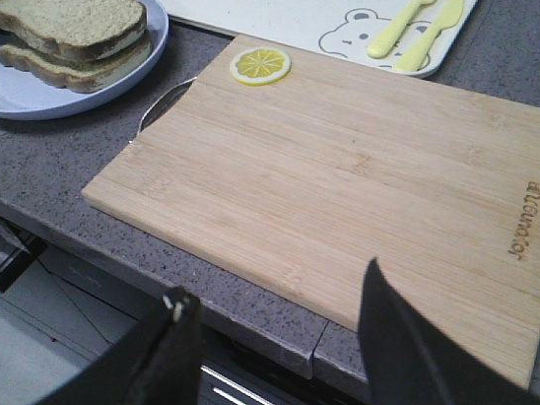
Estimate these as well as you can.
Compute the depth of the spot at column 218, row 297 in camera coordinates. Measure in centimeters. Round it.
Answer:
It's roughly 33 cm from the lens.
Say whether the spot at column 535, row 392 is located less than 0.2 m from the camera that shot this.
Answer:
no
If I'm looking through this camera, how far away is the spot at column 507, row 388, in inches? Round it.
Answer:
Roughly 3 in from the viewpoint.
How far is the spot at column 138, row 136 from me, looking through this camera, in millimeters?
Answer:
Roughly 415 mm from the viewpoint.
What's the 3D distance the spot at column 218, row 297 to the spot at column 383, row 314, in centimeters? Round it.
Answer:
I get 25 cm.
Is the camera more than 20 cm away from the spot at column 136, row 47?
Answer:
yes
